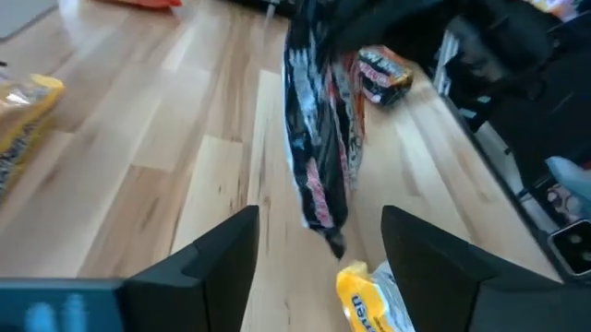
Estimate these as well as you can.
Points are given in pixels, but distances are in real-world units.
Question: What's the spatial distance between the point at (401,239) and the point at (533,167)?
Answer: Approximately 265.1 centimeters.

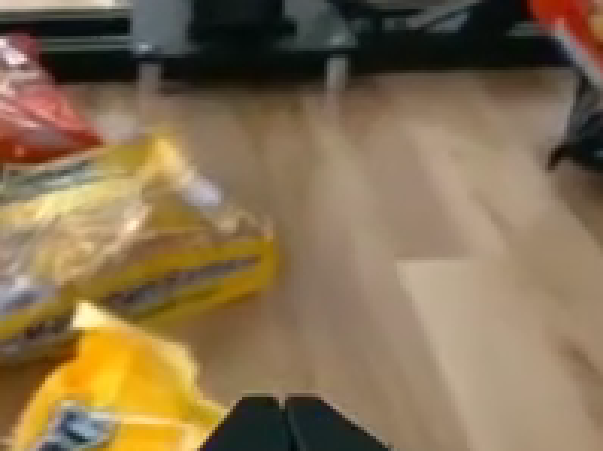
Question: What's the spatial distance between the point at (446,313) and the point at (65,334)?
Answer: Approximately 14.6 centimeters.

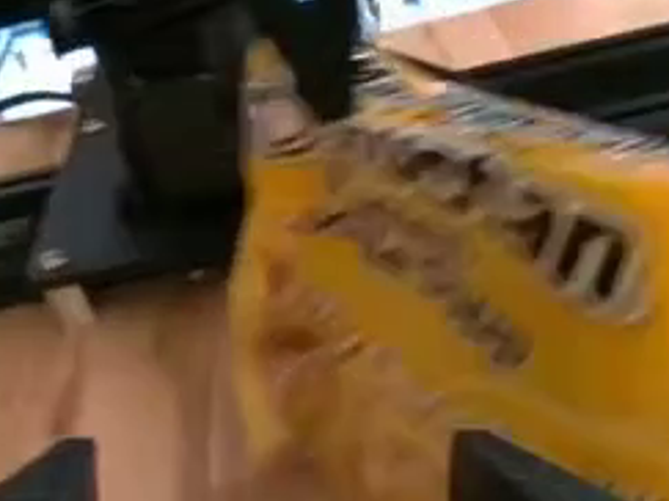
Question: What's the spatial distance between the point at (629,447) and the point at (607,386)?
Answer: Approximately 0.9 centimeters.

